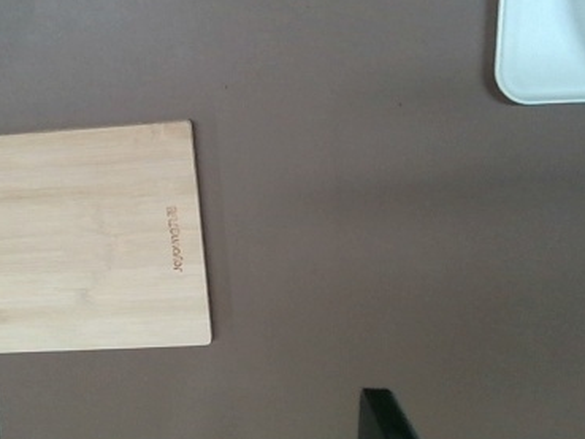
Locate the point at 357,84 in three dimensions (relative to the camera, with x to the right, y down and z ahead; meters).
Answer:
(0.061, -0.129, 0.594)

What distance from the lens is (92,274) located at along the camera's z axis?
625mm

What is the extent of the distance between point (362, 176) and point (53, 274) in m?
0.33

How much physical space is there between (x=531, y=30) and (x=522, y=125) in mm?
89

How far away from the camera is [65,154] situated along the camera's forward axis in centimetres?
58.5

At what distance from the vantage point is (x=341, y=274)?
652 millimetres

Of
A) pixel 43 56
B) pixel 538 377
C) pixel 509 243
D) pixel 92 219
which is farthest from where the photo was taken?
pixel 538 377

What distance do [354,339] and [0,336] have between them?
15.09 inches

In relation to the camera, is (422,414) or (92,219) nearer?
(92,219)

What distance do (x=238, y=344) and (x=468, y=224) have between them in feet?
0.89

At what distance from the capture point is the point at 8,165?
0.58 meters

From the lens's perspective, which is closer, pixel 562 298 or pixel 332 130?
pixel 332 130

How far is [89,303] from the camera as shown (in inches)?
25.03

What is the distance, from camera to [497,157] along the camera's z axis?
0.62 m

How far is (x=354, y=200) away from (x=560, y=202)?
202 millimetres

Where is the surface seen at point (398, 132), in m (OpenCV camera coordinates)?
(0.102, -0.085, 0.611)

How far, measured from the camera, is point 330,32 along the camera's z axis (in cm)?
57.8

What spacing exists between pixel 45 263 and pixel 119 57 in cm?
22.7

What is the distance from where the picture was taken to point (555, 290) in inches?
26.34

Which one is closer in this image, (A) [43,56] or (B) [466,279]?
(A) [43,56]

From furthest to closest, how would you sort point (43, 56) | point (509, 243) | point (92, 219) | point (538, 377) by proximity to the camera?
point (538, 377)
point (509, 243)
point (92, 219)
point (43, 56)

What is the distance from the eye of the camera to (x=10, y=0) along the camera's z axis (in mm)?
549

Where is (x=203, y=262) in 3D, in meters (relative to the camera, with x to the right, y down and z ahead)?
(-0.092, 0.044, 0.629)
